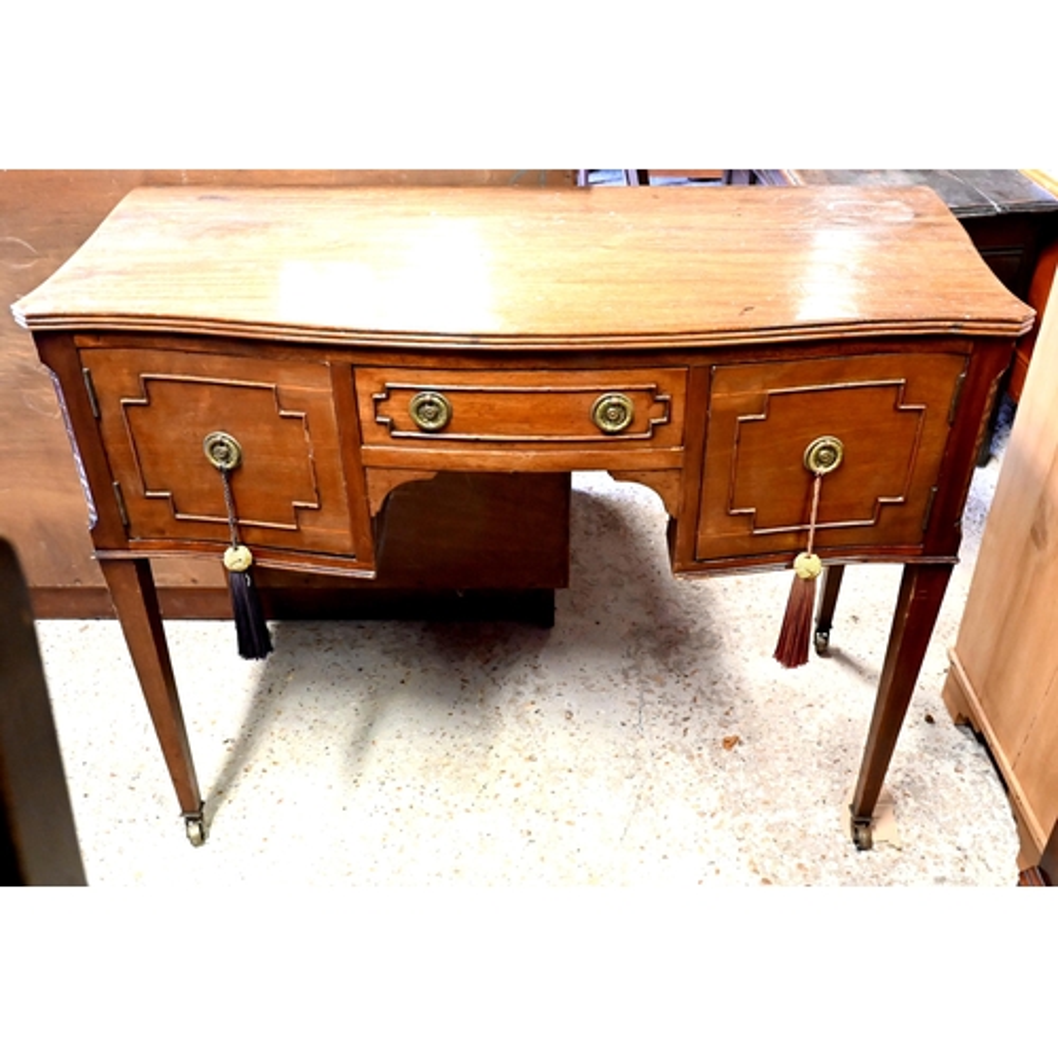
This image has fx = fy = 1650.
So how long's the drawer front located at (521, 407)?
0.34 metres.
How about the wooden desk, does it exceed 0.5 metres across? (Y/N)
Y.
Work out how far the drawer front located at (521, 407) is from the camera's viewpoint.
1.72 metres.
